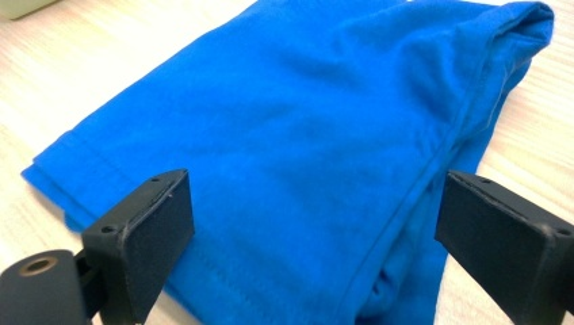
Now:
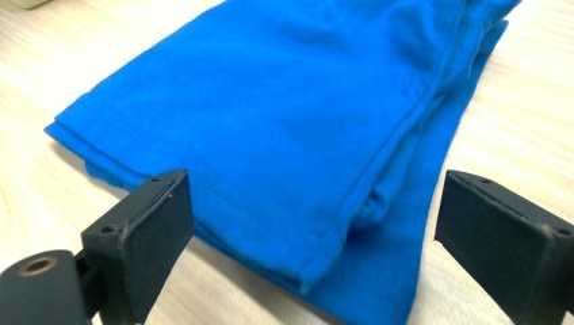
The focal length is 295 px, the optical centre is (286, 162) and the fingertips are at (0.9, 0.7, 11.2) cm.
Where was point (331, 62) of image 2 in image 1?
[339, 104]
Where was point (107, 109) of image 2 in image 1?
[90, 152]
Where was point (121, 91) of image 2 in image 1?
[106, 130]
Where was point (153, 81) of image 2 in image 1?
[142, 120]
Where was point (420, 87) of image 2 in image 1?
[435, 140]
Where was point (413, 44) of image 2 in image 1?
[429, 87]
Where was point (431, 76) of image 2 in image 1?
[448, 128]
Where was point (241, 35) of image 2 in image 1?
[241, 66]
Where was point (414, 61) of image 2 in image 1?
[430, 108]
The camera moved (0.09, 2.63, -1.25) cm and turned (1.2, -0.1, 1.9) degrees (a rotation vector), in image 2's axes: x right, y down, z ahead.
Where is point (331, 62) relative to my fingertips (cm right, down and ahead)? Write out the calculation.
In image 1: (339, 104)
Lens distortion: small
With the camera's turn undone = (339, 104) rotated by (-1.2, 0.1, -1.9) degrees = (337, 109)
Disparity in y = 109 − 62 = 47 px
Pixels from centre = 109 − 162 = -53 px
Depth = (focal length × move down − pixels from centre × move ahead) ÷ disparity = (295 × 2.63 − (-53) × (-1.25)) ÷ 47 = (775.85 − 66.25) ÷ 47 = 709.6 ÷ 47 = 15.1 cm
Right of the camera = (x − centre x) × depth ÷ focal length = (331 − 286) × 15.1 ÷ 295 = 2.3 cm
Down from the camera = (y − centre y) × depth ÷ focal length = (62 − 162) × 15.1 ÷ 295 = -5.1 cm
From the fingertips = (right, down, depth) − fingertips = (2.3, -5.1, 15.1) − (0.9, 0.7, 11.2) = (1.4, -5.8, 3.9) cm
If I closed now, would that point be between the fingertips? no
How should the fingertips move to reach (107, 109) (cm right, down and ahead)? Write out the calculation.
In image 1: (90, 152)
Lens distortion: small
With the camera's turn undone = (90, 152) rotated by (-1.2, 0.1, -1.9) degrees = (91, 165)
Disparity in y = 165 − 109 = 56 px
Pixels from centre = 165 − 162 = 3 px
Depth = (focal length × move down − pixels from centre × move ahead) ÷ disparity = (295 × 2.63 − 3 × (-1.25)) ÷ 56 = (775.85 − (-3.75)) ÷ 56 = 779.6 ÷ 56 = 13.9 cm
Right of the camera = (x − centre x) × depth ÷ focal length = (107 − 286) × 13.9 ÷ 295 = -8.4 cm
Down from the camera = (y − centre y) × depth ÷ focal length = (109 − 162) × 13.9 ÷ 295 = -2.5 cm
From the fingertips = (right, down, depth) − fingertips = (-8.4, -2.5, 13.9) − (0.9, 0.7, 11.2) = (-9.3, -3.2, 2.7) cm
If I closed now, would that point be between the fingertips? no
